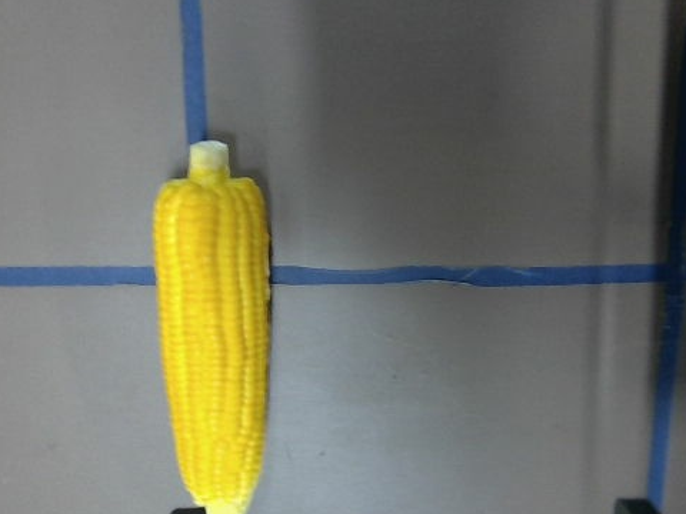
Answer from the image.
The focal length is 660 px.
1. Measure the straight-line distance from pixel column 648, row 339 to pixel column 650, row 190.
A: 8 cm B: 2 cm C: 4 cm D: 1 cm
A
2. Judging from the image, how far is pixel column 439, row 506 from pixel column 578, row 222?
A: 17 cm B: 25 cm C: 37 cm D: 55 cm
A
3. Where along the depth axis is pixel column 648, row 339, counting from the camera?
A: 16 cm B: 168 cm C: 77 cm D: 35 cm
D
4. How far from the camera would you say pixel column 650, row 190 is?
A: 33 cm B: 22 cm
A
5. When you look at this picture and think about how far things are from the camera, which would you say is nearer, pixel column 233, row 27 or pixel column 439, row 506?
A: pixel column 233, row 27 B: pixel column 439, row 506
A
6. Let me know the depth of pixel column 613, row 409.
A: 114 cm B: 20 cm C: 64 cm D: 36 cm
D
